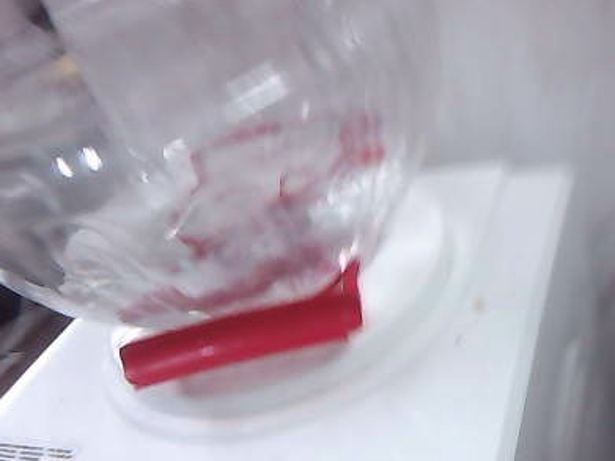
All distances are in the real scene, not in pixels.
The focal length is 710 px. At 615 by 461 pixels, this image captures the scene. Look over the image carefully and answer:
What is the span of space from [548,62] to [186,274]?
0.893ft

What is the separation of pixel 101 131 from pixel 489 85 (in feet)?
0.935

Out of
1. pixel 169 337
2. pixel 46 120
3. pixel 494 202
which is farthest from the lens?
pixel 494 202

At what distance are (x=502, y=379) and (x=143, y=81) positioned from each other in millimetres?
188

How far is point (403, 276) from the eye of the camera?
356 mm

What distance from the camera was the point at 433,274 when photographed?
35.6 centimetres

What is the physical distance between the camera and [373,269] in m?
0.365

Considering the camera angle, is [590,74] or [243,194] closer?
[243,194]

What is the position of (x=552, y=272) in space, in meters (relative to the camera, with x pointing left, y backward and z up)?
(-0.128, -0.362, -0.022)

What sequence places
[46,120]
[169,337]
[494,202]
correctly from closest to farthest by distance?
[46,120], [169,337], [494,202]

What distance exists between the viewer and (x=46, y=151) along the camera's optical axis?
25.0 cm

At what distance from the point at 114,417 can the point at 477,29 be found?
30.4 centimetres

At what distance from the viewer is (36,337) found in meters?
0.884

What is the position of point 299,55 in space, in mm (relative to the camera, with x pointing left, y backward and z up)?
(3, -248, 60)

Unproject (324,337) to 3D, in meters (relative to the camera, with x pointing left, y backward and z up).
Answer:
(-0.007, -0.300, -0.045)

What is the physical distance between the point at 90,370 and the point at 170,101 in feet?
0.733

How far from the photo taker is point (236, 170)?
0.829 feet

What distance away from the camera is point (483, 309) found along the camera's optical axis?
0.342 meters

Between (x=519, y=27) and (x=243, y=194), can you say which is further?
(x=519, y=27)

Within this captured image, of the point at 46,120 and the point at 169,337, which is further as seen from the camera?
the point at 169,337

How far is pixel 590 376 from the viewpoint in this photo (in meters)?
0.462

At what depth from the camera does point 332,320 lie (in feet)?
0.982

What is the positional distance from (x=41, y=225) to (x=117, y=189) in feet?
0.114
